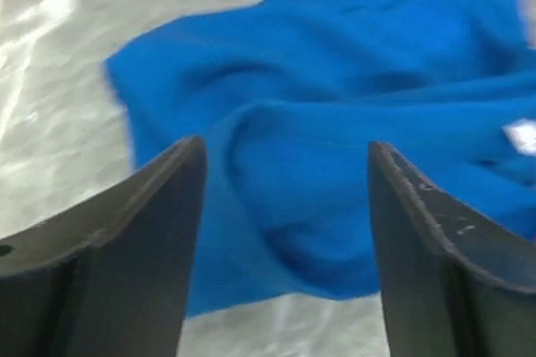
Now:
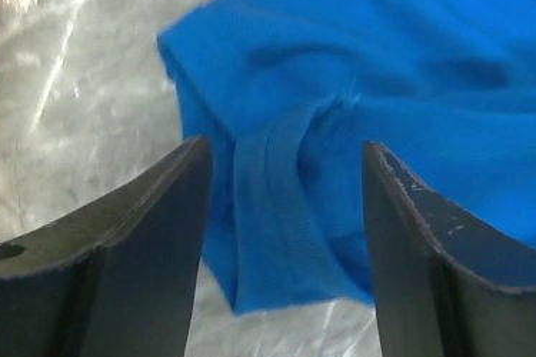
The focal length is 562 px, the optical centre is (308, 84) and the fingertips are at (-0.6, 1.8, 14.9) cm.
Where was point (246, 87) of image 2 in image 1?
[185, 104]
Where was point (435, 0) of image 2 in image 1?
[357, 23]
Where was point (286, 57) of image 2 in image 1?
[220, 76]
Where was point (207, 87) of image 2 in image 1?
[151, 106]
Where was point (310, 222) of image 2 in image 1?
[246, 221]
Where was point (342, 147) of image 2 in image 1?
[273, 148]
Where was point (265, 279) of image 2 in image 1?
[212, 281]
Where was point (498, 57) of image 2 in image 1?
[415, 69]
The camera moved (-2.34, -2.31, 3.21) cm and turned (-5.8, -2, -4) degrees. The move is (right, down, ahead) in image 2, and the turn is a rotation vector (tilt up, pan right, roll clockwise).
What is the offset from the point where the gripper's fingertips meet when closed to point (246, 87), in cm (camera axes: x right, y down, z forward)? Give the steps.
In image 1: (185, 104)
Lens distortion: small
Without the rotation = (185, 104) rotated by (5.8, 2, 4) degrees = (206, 39)
Disparity in y = 39 - 87 = -48 px
Pixels from centre = 39 - 84 = -45 px
Depth = (focal length * move down - pixels from centre * move ahead) / disparity = (562 * (-2.31) - (-45) * 3.21) / (-48) = (-1298.22 - (-144.45)) / (-48) = -1153.77 / (-48) = 24.0 cm
Right of the camera = (x - centre x) * depth / focal length = (246 - 308) * 24.0 / 562 = -2.6 cm
Down from the camera = (y - centre y) * depth / focal length = (87 - 84) * 24.0 / 562 = 0.1 cm
From the fingertips = (right, down, depth) - fingertips = (-2.6, 0.1, 24.0) - (-0.6, 1.8, 14.9) = (-2.0, -1.7, 9.1) cm
Between the fingers? no
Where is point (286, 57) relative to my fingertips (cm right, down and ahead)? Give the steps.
In image 1: (220, 76)
Lens distortion: small
Without the rotation = (220, 76) rotated by (5.8, 2, 4) degrees = (242, 14)
Disparity in x = 242 - 286 = -44 px
Pixels from centre = 242 - 308 = -66 px
Depth = (focal length * move right - pixels from centre * move ahead) / disparity = (562 * (-2.34) - (-66) * 3.21) / (-44) = (-1315.08 - (-211.86)) / (-44) = -1103.22 / (-44) = 25.1 cm
Right of the camera = (x - centre x) * depth / focal length = (286 - 308) * 25.1 / 562 = -1.0 cm
Down from the camera = (y - centre y) * depth / focal length = (57 - 84) * 25.1 / 562 = -1.2 cm
From the fingertips = (right, down, depth) - fingertips = (-1.0, -1.2, 25.1) - (-0.6, 1.8, 14.9) = (-0.4, -3.0, 10.2) cm
Between the fingers? no
